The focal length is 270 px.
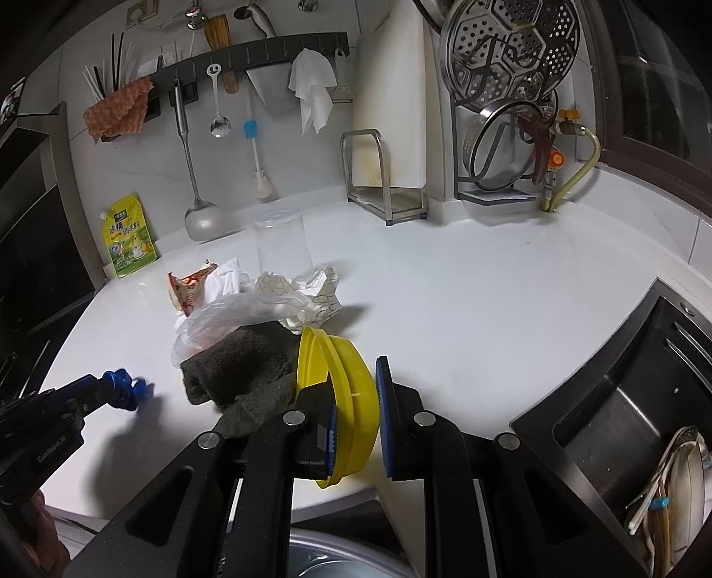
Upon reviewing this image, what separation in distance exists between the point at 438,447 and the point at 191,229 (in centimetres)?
59.3

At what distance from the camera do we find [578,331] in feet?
0.660

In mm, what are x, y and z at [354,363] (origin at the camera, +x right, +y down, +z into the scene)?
(-1, 23, 106)

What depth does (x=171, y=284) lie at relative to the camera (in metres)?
0.201

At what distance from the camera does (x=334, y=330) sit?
25.1 centimetres

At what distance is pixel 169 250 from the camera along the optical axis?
0.528 metres

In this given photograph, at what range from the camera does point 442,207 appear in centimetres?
42.5

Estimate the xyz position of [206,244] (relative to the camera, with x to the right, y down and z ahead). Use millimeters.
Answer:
(-330, -130, 525)

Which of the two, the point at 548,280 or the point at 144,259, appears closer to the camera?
the point at 548,280

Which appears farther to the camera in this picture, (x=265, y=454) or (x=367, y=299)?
(x=367, y=299)

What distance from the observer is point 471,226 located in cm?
42.6

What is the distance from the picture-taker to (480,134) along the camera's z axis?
302 millimetres

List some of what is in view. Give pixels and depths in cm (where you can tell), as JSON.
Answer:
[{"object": "sink", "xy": [623, 422]}, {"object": "cutting board rack", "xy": [382, 177], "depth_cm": 40.8}, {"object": "clear plastic jar", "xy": [280, 245]}, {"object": "yellow lid", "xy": [345, 400], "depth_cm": 9.3}]

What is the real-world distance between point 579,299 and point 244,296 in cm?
34.1

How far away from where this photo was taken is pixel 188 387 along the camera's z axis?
0.151m

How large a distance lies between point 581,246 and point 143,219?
889mm

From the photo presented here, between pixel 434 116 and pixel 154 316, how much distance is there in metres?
0.514

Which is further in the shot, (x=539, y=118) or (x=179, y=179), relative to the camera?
(x=179, y=179)
